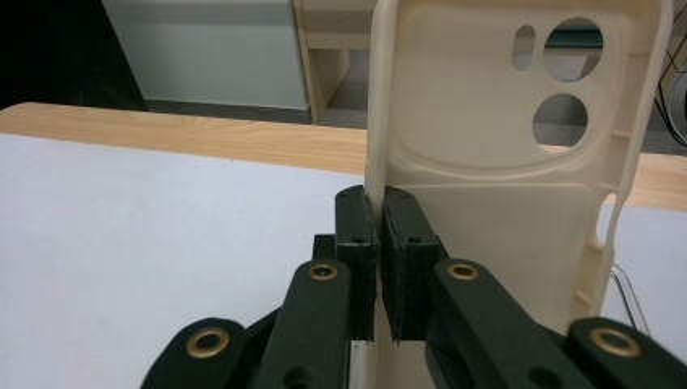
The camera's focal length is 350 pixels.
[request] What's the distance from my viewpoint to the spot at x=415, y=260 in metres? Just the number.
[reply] 0.075
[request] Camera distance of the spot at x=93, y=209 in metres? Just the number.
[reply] 0.276
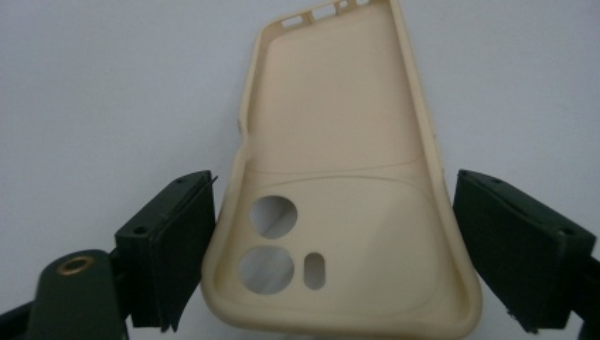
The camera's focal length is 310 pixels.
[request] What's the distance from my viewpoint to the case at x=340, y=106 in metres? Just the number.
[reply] 0.141
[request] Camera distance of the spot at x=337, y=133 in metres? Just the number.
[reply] 0.127
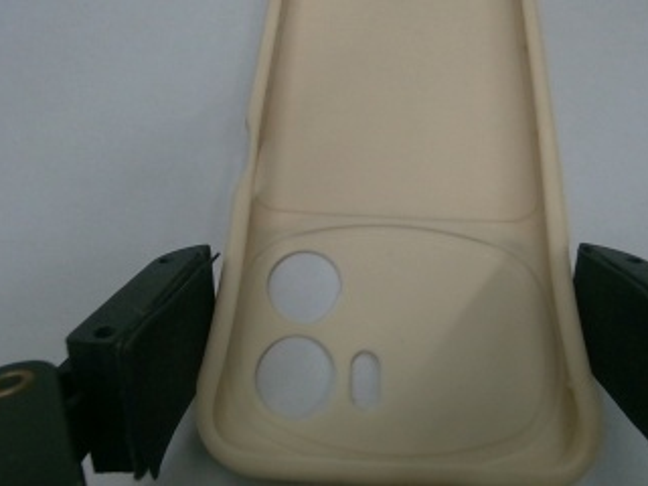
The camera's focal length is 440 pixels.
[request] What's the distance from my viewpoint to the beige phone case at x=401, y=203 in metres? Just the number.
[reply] 0.104
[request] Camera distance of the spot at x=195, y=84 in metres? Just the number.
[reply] 0.137
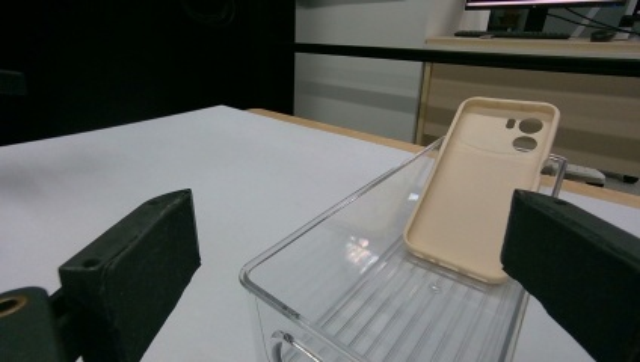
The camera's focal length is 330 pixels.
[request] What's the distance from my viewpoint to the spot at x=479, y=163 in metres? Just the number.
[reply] 0.278
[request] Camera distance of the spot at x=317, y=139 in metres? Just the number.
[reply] 0.528
